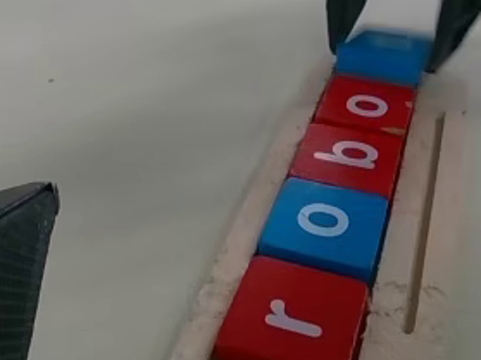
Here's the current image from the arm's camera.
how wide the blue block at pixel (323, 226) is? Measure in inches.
1.2
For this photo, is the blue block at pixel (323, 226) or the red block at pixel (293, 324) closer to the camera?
red block
